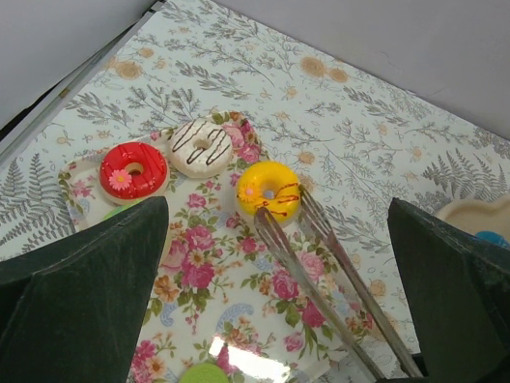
Query: If a laser pointer held at the red donut at 133,172 put its dot on the yellow donut at 263,178, in which direction across the image was it shining, right or left?
A: right B: left
Result: A
Query: Splitting the image with a vertical line between the red donut at 133,172 and the yellow donut at 263,178, is the red donut at 133,172 in the right or left part?
A: left B: right
Result: A
